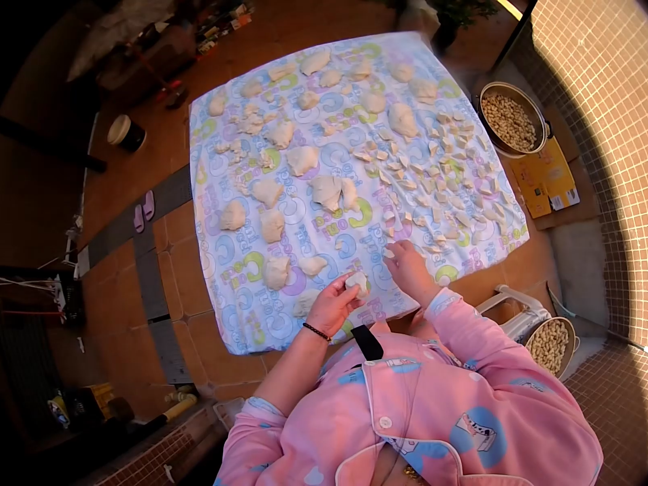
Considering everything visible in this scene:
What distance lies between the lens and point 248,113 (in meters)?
0.697

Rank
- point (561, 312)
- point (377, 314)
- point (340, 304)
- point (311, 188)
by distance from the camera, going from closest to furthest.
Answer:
point (340, 304), point (377, 314), point (311, 188), point (561, 312)

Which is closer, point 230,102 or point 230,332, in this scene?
point 230,332

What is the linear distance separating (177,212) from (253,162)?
1.236 m

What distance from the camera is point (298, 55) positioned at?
686mm

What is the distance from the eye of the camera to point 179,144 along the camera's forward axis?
1.780m

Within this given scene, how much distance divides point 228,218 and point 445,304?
1.867 feet

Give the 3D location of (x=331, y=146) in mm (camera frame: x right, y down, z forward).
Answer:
(17, -254, 627)

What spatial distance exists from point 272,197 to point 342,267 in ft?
0.837

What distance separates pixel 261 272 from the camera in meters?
0.628

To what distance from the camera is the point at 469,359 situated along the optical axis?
32.5 centimetres

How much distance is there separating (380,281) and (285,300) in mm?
240

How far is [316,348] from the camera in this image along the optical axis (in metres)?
0.393

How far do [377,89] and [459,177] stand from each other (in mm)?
357

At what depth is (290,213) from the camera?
2.080 ft

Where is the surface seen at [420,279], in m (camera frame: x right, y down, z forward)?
(0.176, 0.067, 0.433)

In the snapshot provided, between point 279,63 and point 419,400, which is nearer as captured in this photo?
point 419,400

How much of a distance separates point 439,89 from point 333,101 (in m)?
0.334

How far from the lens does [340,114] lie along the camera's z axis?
2.078ft

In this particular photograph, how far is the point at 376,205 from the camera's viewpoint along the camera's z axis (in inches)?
23.36

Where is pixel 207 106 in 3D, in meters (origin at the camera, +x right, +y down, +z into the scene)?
(-0.432, -0.490, 0.736)

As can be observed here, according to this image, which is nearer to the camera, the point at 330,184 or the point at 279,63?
the point at 330,184

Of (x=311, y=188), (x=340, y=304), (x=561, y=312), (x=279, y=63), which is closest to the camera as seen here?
(x=340, y=304)
